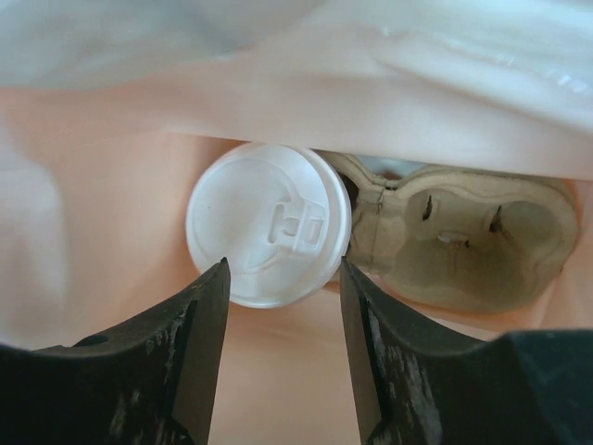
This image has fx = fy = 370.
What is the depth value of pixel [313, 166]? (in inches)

6.8 in

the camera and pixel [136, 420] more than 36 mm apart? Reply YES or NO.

YES

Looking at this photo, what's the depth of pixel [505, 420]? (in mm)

38 mm

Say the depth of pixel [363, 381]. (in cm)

10.0 cm

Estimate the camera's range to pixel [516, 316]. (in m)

0.233 m

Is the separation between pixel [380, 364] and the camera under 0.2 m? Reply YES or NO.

YES

